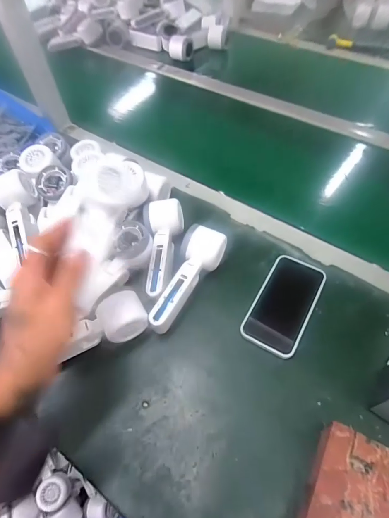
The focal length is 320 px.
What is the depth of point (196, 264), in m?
0.424
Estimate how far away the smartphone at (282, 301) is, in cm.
44.3
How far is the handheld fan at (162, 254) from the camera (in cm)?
47.2
